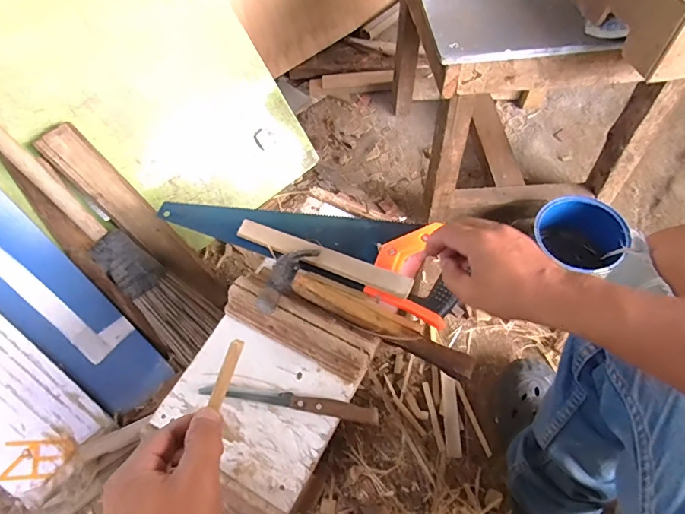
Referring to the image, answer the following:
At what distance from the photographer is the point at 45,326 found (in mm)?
708

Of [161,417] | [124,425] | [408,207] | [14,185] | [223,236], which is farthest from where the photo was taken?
[408,207]

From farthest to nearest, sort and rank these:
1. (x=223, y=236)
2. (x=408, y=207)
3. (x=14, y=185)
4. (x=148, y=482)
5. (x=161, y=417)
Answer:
(x=408, y=207)
(x=14, y=185)
(x=223, y=236)
(x=161, y=417)
(x=148, y=482)

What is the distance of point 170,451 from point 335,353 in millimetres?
208

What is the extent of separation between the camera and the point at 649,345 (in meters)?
0.314

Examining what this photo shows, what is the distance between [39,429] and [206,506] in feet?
2.037

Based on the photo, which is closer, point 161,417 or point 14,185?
point 161,417

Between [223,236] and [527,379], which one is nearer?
[223,236]

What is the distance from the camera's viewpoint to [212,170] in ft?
2.657

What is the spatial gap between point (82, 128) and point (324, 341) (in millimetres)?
538

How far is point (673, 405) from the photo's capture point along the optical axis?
14.55 inches

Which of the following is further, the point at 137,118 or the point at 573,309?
the point at 137,118

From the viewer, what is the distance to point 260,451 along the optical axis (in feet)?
1.486

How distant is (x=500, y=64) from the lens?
580 millimetres

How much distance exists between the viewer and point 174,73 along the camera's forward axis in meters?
0.757

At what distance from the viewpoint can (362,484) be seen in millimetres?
693

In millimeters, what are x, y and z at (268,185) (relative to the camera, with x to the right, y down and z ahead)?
(-144, -139, 859)

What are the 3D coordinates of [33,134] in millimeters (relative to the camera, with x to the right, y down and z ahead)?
(-472, -187, 673)

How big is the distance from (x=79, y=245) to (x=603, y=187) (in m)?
0.928

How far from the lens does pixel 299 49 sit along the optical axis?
1.070m

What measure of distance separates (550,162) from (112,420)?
39.01 inches

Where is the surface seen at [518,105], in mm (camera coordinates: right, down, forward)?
(420, -363, 1051)

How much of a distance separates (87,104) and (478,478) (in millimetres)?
845
